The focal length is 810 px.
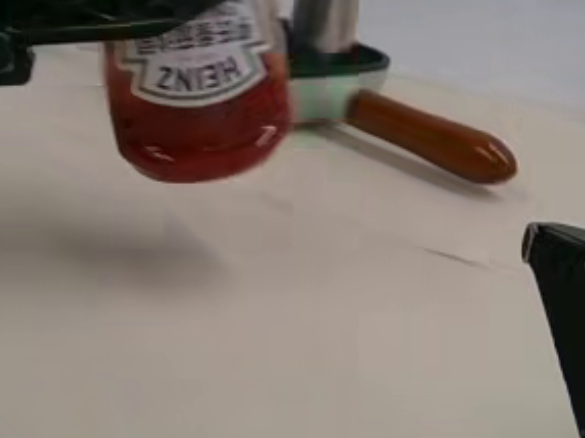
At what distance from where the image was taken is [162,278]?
351mm

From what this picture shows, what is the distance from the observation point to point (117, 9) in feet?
0.914

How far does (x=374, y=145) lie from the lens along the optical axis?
0.573m

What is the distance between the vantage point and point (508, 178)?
1.625 ft

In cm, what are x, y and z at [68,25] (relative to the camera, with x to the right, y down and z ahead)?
(-8.0, -6.9, 27.8)

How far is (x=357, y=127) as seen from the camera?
55.6 centimetres

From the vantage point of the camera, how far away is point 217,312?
1.091 feet

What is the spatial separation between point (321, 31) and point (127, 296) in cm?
35.4

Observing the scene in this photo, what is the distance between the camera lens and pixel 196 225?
1.324 feet

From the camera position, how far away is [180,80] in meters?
0.299

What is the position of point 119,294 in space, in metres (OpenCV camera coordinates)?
(-0.074, 0.032, 0.335)

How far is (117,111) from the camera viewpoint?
1.026 ft

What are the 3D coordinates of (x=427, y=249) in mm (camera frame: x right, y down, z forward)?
(67, 15, 416)
